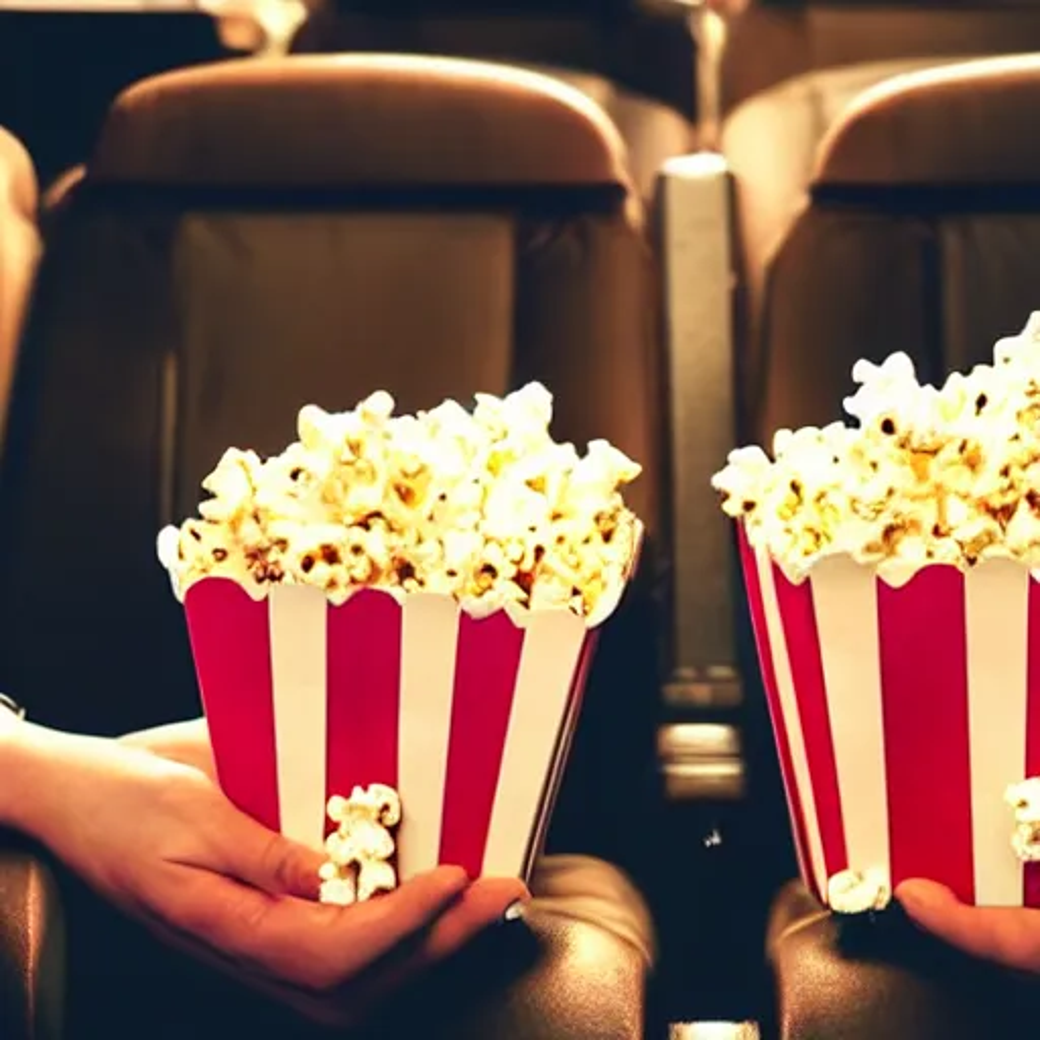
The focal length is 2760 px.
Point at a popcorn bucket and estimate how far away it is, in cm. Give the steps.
Pixel: (393, 716)
Edges: (198, 671), (563, 752)
Apparent size = √((563 - 198)² + (752 - 671)²) = 374 px
Actual size ≈ 13.0 cm
Depth = focal length × actual size / apparent size = 2760 × 13.0 / 374 = 95.9 cm
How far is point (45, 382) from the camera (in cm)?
131.4
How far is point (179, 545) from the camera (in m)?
0.972
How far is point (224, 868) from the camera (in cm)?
95.3
